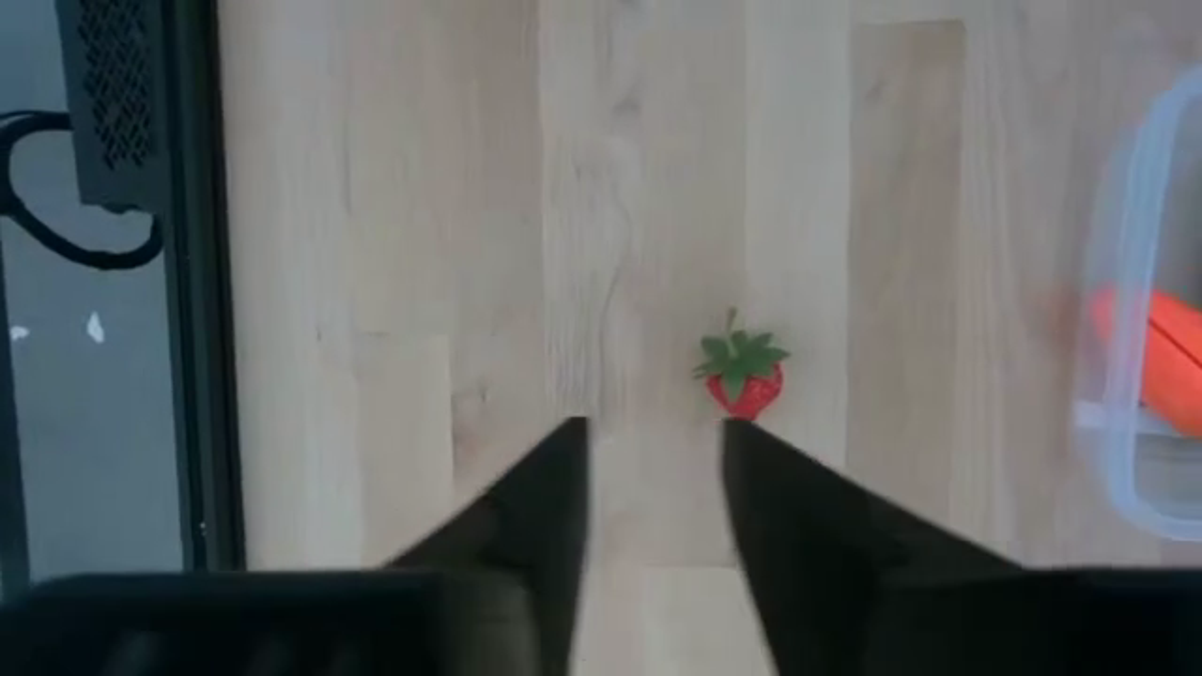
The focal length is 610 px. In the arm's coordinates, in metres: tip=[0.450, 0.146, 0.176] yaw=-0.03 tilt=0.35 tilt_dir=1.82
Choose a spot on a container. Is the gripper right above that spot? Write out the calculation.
Container: at (1146, 237)
Where the gripper would land: (666, 379)
Offset right in the image ≈ 0.180 m
Offset up in the image ≈ 0.057 m
Image right, in the arm's axes = (cos(yaw), sin(yaw)) = (cos(-0.03), sin(-0.03)) = (1.000, -0.030)
Image up, in the arm's axes = (-sin(yaw), cos(yaw)) = (0.030, 1.000)
Move = offset right × image right + offset up × image up = 0.180 × (1.000, -0.030) + 0.057 × (0.030, 1.000) = (0.182, 0.052) m
New position = tip + move = (0.450, 0.146) + (0.182, 0.052) = (0.632, 0.198) m
Distance to move = √(0.182² + 0.052²) = 0.189 m
Lined up (within 0.02 m)? 0.189 ≥ 0.02, so no
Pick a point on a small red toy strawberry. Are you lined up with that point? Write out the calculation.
Small red toy strawberry: at (740, 372)
Where the gripper would land: (666, 379)
Offset right in the image ≈ 0.031 m
Offset up in the image ≈ 0.005 m
Image right, in the arm's axes = (cos(yaw), sin(yaw)) = (cos(-0.03), sin(-0.03)) = (1.000, -0.030)
Image up, in the arm's axes = (-sin(yaw), cos(yaw)) = (0.030, 1.000)
Move = offset right × image right + offset up × image up = 0.031 × (1.000, -0.030) + 0.005 × (0.030, 1.000) = (0.031, 0.004) m
New position = tip + move = (0.450, 0.146) + (0.031, 0.004) = (0.481, 0.150) m
Distance to move = √(0.031² + 0.004²) = 0.031 m
Lined up (within 0.02 m)? 0.031 ≥ 0.02, so no
